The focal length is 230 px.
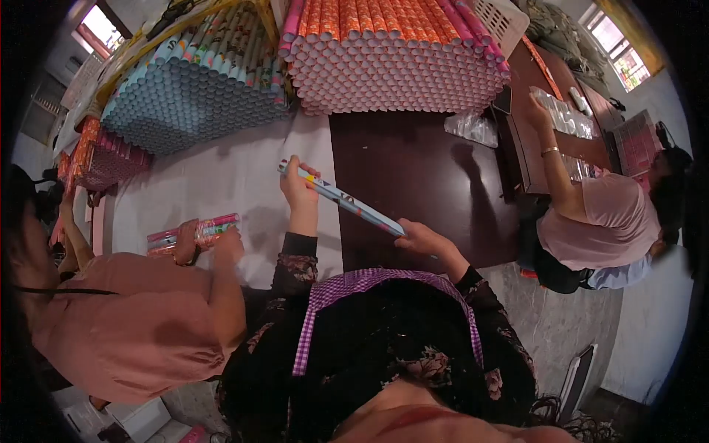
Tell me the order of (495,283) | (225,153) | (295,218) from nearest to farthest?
(295,218) < (225,153) < (495,283)

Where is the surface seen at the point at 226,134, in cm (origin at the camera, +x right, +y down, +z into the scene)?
(-45.7, -31.6, 67.4)

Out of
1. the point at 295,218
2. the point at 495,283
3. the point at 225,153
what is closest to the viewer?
the point at 295,218

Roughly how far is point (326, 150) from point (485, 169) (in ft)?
1.775

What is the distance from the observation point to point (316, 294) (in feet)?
0.985

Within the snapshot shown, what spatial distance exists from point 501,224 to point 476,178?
7.06 inches

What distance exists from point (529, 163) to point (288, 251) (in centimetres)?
78.5

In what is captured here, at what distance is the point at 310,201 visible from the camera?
0.452 meters

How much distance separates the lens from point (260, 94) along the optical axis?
52.3 centimetres

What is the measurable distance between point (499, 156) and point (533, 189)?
0.554 ft

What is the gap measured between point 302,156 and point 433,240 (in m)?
0.454

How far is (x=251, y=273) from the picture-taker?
1.981ft

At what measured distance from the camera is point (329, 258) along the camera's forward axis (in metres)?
0.630

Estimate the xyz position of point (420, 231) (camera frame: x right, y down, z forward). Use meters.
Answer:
(0.147, 0.021, 0.489)

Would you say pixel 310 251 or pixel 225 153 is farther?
pixel 225 153

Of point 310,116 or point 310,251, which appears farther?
point 310,116

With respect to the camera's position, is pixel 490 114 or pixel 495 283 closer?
pixel 490 114

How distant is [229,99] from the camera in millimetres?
510

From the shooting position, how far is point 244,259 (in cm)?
61.9

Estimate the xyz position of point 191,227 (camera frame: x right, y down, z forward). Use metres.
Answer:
(-0.535, 0.016, 0.607)

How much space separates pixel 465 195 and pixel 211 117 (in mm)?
859

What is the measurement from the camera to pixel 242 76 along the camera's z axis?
0.454 meters

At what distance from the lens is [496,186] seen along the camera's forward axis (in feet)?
2.170
